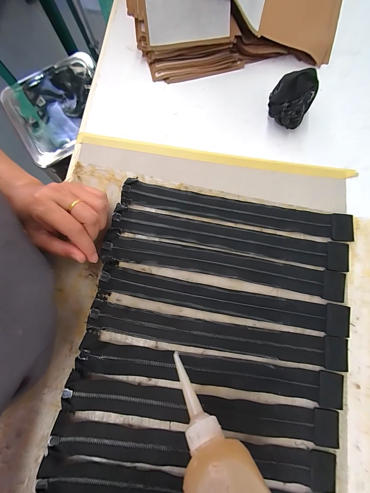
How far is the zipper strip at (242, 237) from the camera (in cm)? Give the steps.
Edges: (113, 218), (348, 258)
Actual size ≈ 30.1 cm
Apparent size = √((348 − 113)² + (258 − 218)²) = 238 px
Focal length ≈ 210 px
Depth = focal length × actual size ÷ apparent size = 210 × 30.1 ÷ 238 = 26.6 cm
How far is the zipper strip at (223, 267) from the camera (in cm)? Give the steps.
Edges: (103, 242), (343, 287)
Actual size ≈ 30.0 cm
Apparent size = √((343 − 103)² + (287 − 242)²) = 244 px
Depth = focal length × actual size ÷ apparent size = 210 × 30.0 ÷ 244 = 25.8 cm
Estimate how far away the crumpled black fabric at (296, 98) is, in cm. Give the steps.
Edges: (312, 67), (279, 125)
Actual size ≈ 8.6 cm
Apparent size = √((312 − 279)² + (125 − 67)²) = 67 px
Depth = focal length × actual size ÷ apparent size = 210 × 8.6 ÷ 67 = 27.0 cm
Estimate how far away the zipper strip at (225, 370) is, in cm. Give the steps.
Edges: (80, 352), (341, 389)
Actual size ≈ 29.3 cm
Apparent size = √((341 − 80)² + (389 − 352)²) = 264 px
Depth = focal length × actual size ÷ apparent size = 210 × 29.3 ÷ 264 = 23.3 cm
